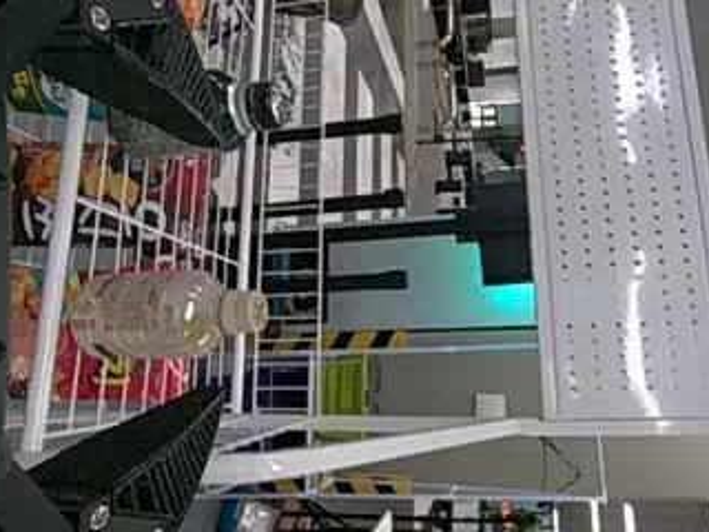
The width across the cream cap seen at x=242, y=311 works out to 3.4 cm.
